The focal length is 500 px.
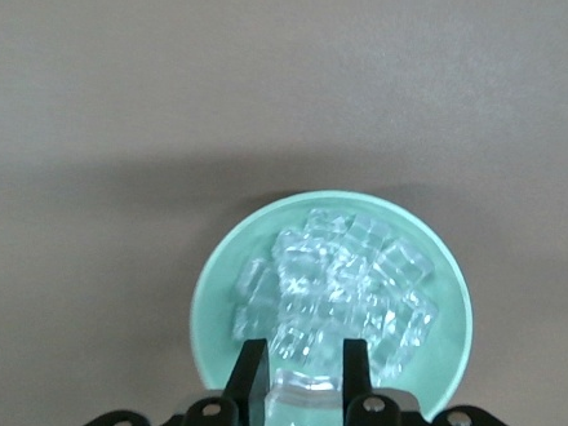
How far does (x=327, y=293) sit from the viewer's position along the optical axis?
27.0 centimetres

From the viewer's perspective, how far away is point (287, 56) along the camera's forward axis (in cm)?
27.1

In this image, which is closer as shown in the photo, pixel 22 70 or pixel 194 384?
pixel 22 70

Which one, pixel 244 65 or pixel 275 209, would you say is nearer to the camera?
pixel 275 209

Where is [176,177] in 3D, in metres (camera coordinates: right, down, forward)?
(-0.060, -0.020, 0.290)

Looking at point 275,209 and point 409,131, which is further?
point 409,131

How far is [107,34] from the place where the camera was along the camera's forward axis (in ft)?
0.917

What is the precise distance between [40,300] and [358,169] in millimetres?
202

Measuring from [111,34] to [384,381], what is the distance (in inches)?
9.51

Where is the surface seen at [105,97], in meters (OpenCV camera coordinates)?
(-0.099, -0.065, 0.286)

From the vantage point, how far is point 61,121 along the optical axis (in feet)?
0.956

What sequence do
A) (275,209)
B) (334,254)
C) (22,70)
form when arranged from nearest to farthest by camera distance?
(275,209)
(334,254)
(22,70)

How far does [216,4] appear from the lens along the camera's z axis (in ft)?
0.887

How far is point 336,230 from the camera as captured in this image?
0.843ft

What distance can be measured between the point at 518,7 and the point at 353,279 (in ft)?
0.567

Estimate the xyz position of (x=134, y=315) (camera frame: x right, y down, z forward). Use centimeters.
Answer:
(-8.7, 6.0, 30.8)

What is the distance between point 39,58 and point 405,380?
0.267m

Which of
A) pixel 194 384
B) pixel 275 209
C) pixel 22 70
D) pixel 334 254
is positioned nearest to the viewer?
pixel 275 209

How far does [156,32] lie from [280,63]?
0.070m

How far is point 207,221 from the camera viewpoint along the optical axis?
293 mm

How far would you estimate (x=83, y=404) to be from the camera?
321mm

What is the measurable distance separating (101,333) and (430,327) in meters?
0.192

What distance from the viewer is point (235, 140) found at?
0.283 metres
